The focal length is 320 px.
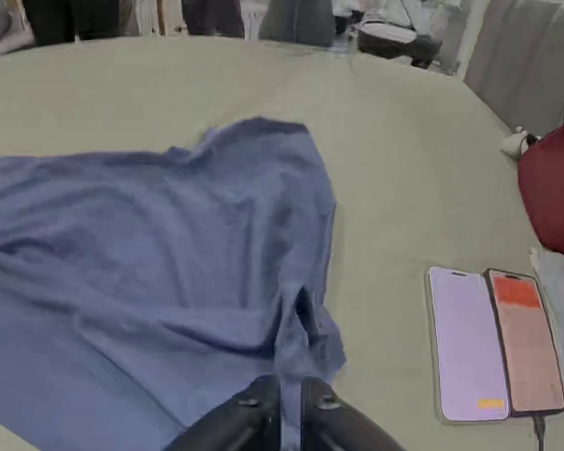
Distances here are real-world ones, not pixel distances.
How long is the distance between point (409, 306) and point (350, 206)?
136 millimetres

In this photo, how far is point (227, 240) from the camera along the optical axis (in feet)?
0.998

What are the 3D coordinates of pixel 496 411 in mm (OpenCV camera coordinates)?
(180, 156, 197)

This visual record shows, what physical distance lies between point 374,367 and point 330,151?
29.9 centimetres

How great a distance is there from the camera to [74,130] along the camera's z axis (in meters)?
0.430

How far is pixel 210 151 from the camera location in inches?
15.30

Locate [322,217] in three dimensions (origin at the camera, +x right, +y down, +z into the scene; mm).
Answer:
(43, -8, 333)

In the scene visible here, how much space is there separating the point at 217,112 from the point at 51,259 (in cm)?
33.4

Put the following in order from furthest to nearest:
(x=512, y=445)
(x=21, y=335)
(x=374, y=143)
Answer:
1. (x=374, y=143)
2. (x=21, y=335)
3. (x=512, y=445)

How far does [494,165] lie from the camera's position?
483 mm

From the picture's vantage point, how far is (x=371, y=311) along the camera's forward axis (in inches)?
10.48

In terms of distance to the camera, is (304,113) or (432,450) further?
(304,113)

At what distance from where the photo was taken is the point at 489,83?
710 millimetres

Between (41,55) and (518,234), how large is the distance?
4.406 ft

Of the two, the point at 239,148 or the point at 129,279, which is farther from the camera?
the point at 239,148

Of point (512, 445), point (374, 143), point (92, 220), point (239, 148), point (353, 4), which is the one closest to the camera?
point (512, 445)

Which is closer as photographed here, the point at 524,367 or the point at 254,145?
the point at 524,367

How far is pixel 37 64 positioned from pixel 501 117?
1.319 metres

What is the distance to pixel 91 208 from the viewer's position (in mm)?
313

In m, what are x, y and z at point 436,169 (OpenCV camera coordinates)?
(0.231, -0.085, 0.440)

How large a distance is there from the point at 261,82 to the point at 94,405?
0.600 m

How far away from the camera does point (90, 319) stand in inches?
8.89

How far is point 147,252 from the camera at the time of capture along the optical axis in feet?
0.933
